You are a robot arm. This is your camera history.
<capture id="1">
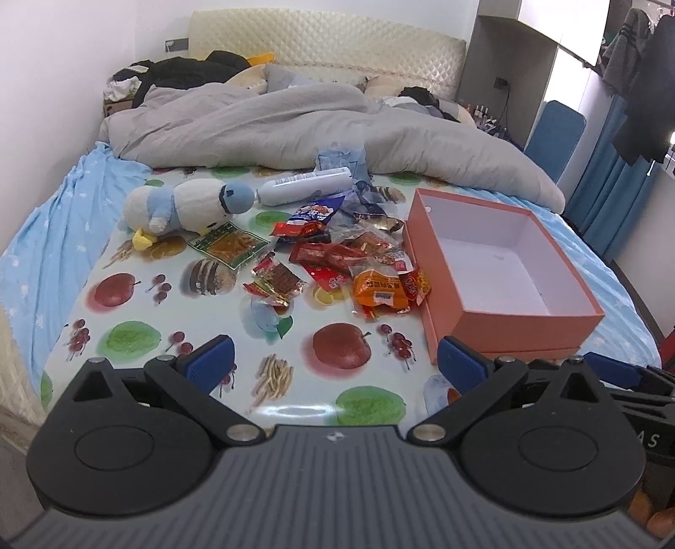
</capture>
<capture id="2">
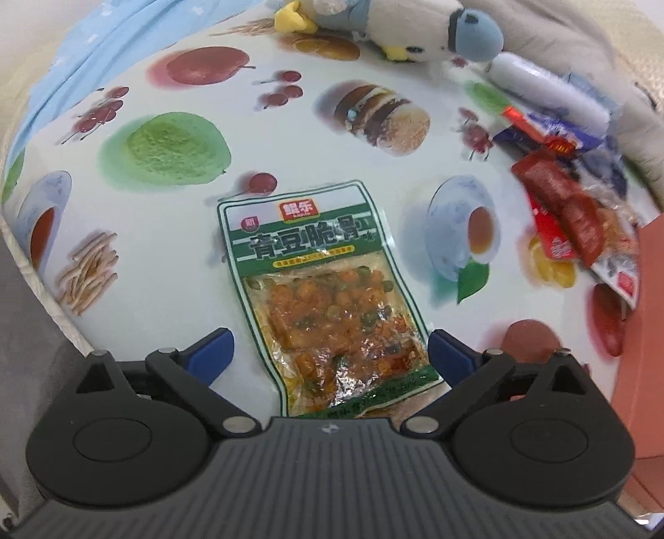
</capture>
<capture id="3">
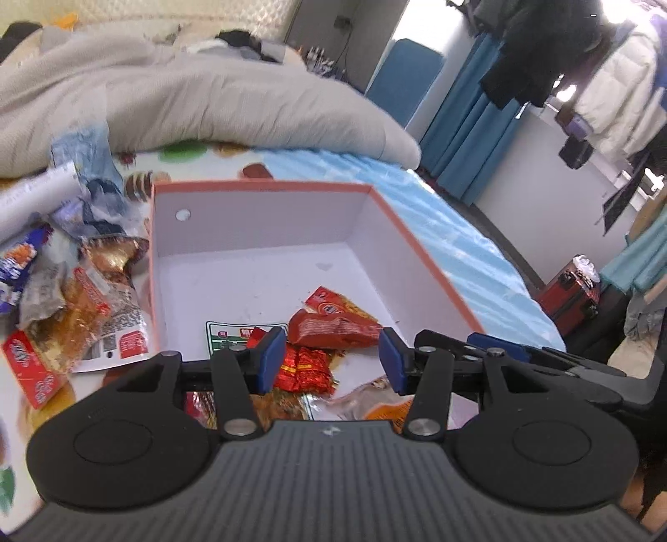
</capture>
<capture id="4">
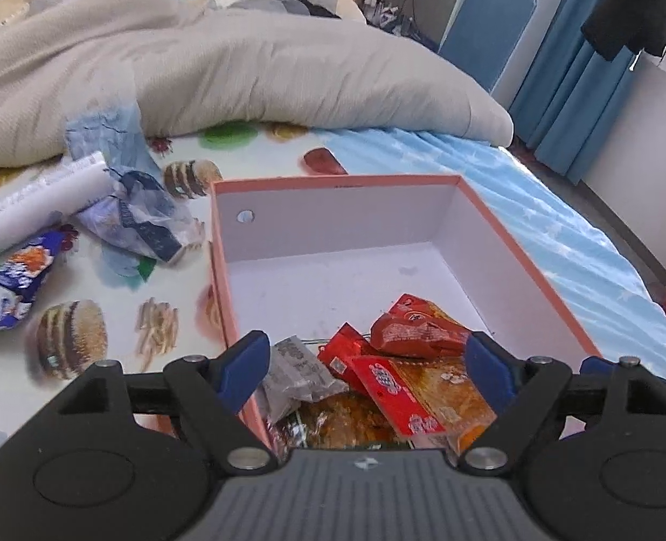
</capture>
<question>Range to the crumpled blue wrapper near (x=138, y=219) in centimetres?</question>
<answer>About 42.5 centimeters.</answer>
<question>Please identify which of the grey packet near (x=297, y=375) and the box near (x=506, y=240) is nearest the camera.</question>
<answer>The grey packet.</answer>
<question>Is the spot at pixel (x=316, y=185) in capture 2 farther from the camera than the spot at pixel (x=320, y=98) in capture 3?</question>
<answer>No.</answer>
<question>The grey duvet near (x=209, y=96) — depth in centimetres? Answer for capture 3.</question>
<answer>About 53.8 centimeters.</answer>
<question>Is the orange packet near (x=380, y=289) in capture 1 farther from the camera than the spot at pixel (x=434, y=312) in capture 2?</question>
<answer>Yes.</answer>
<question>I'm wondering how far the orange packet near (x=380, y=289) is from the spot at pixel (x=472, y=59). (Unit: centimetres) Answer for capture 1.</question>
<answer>About 208.5 centimeters.</answer>
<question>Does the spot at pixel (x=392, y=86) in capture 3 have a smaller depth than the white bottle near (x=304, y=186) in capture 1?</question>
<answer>No.</answer>
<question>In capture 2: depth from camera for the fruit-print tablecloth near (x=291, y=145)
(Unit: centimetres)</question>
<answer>About 22.3 centimeters.</answer>
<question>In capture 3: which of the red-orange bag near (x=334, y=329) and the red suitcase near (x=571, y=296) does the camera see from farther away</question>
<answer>The red suitcase.</answer>
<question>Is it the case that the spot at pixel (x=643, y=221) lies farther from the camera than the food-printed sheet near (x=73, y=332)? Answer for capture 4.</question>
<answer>Yes.</answer>
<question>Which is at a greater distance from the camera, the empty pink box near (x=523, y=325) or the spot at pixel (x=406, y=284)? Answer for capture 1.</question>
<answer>The spot at pixel (x=406, y=284).</answer>
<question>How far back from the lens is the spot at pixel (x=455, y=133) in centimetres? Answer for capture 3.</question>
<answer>About 205.0 centimeters.</answer>
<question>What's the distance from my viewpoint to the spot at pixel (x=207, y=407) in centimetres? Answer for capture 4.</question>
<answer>About 7.9 centimeters.</answer>
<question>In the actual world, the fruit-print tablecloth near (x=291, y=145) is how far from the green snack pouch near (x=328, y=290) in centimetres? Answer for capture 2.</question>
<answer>About 11.7 centimeters.</answer>
